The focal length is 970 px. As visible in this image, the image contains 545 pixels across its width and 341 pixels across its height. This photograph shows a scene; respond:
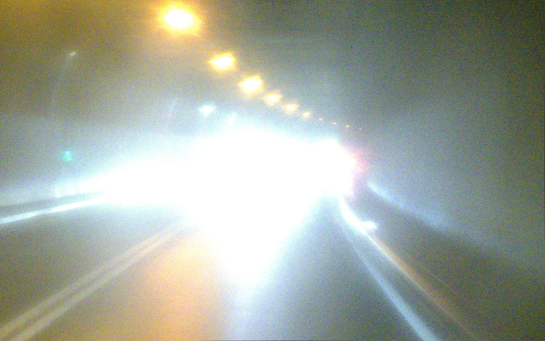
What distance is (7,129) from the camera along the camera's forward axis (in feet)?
82.6

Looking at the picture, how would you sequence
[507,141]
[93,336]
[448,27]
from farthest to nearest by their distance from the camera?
[448,27]
[507,141]
[93,336]

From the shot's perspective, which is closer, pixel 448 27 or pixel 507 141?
pixel 507 141

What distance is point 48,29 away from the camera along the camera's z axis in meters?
25.9

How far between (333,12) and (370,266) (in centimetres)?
1141

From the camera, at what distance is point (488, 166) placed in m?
14.6

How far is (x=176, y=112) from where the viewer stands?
49.9 m

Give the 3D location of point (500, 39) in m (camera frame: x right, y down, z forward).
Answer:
(3.22, -1.78, 13.65)

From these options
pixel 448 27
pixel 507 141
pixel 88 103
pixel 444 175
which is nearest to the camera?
pixel 507 141

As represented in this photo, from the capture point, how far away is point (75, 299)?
962 centimetres

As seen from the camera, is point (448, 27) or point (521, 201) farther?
point (448, 27)

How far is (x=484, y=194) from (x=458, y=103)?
2.98m

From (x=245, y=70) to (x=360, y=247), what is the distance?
81.2 ft

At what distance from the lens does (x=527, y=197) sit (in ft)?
38.7

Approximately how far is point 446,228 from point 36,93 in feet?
47.1

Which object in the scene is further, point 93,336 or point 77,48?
point 77,48

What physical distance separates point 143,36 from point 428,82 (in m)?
10.8

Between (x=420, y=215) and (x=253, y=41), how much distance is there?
1138cm

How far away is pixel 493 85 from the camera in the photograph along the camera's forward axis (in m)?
14.4

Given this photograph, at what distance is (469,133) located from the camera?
1619cm

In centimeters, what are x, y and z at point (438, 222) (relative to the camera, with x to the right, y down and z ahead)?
(321, 105, 1863)

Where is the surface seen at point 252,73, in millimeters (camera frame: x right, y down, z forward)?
(-765, -3845, 40345)

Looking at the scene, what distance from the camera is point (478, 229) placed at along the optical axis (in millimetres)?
14293
